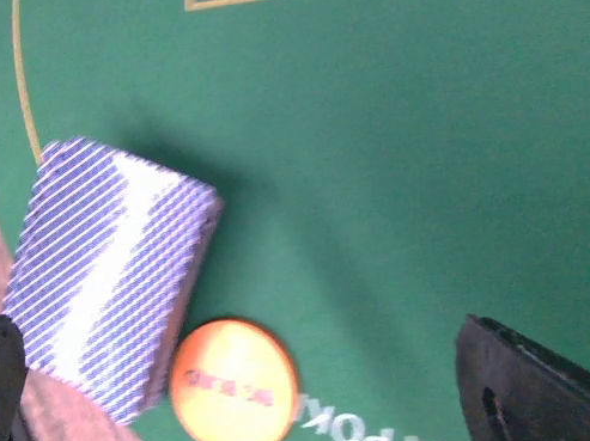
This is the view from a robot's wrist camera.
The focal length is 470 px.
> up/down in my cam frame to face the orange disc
Down, in the image.
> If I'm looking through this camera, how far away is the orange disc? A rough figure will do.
It's roughly 171mm from the lens.
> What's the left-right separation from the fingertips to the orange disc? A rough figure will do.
Roughly 2mm to the left for the orange disc.
